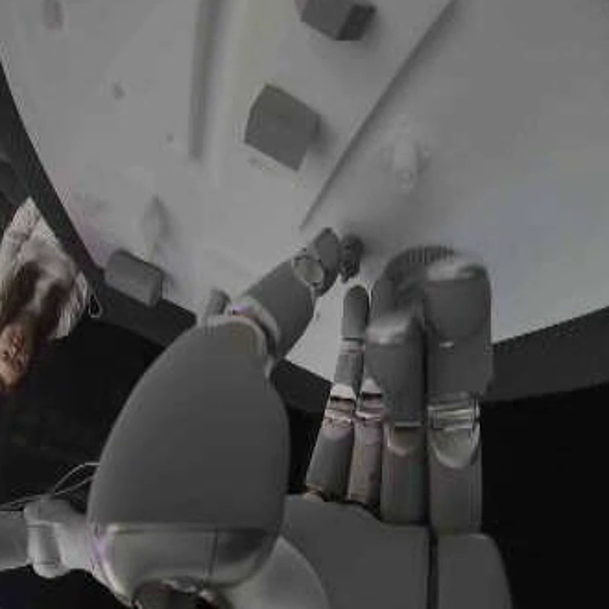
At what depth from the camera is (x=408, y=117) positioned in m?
0.083

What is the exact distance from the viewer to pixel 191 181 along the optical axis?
0.445 ft

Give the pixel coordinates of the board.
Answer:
(550, 96)

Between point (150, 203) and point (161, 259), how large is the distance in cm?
7.8

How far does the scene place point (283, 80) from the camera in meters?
0.078

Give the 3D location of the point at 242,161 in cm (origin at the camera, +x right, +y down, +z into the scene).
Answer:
(-2.8, -5.4, 11.0)

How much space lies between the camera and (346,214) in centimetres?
13.0

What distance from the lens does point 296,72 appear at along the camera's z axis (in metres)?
0.075

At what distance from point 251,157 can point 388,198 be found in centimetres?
6.4

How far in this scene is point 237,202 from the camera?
139 mm

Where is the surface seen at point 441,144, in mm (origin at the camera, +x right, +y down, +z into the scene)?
(53, -52, 86)

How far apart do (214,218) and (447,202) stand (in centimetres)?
13.3

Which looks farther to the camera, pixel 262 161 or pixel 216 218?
pixel 216 218

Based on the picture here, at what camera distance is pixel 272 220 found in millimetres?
141

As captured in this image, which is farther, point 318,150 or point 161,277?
point 161,277

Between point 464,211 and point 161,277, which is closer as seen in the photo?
point 464,211

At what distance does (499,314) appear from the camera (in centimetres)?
14.5
